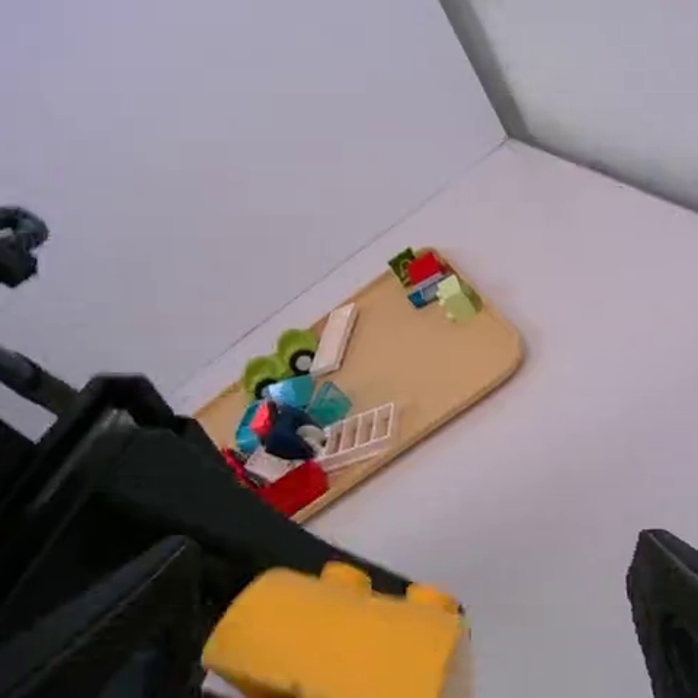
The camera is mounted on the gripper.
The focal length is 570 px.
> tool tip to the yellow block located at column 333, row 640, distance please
approx. 22 millimetres
